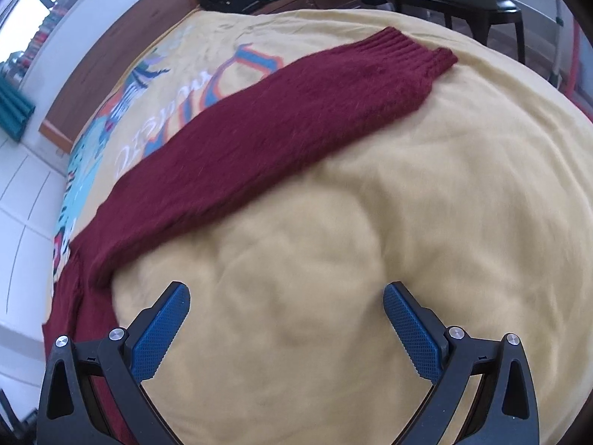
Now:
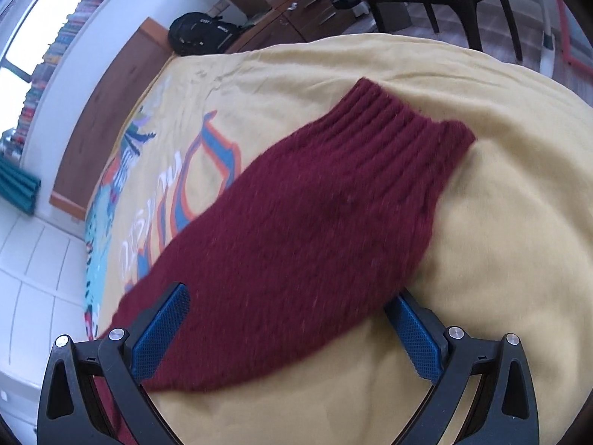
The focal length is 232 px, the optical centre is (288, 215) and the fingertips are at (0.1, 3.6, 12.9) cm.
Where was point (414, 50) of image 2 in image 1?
[427, 25]
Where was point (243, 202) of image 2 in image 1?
[291, 75]
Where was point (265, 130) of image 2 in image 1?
[306, 49]
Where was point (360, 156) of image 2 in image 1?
[385, 56]
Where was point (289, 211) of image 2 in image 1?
[334, 72]
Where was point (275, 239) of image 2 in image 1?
[323, 84]
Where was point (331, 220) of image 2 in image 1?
[366, 76]
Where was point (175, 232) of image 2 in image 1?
[205, 107]
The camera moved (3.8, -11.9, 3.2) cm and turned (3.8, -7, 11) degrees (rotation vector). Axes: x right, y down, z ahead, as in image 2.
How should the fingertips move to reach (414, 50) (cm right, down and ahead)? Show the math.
In image 1: (427, 25)
Lens distortion: too large to triangulate
Estimated depth ≈ 15.0 cm
Right of the camera ≈ 11.6 cm
Down from the camera ≈ -15.2 cm
From the fingertips = (right, down, depth) - fingertips = (11.6, -15.2, 15.0) - (0.1, 3.6, 12.9) = (11.5, -18.8, 2.1) cm
Would the fingertips close on that exact spot? no
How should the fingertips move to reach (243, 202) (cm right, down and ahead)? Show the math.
In image 1: (291, 75)
Lens distortion: too large to triangulate
Estimated depth ≈ 18.4 cm
Right of the camera = (x - centre x) · depth / focal length = (243 - 288) · 18.4 / 232 = -3.6 cm
Down from the camera = (y - centre y) · depth / focal length = (202 - 215) · 18.4 / 232 = -1.0 cm
From the fingertips = (right, down, depth) - fingertips = (-3.6, -1.0, 18.4) - (0.1, 3.6, 12.9) = (-3.7, -4.6, 5.5) cm
Would the fingertips close on that exact spot? no
